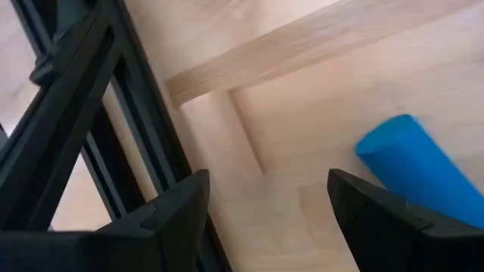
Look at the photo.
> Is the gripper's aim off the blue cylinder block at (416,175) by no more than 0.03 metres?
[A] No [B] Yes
A
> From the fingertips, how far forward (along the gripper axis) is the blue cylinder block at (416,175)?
0.006 metres.
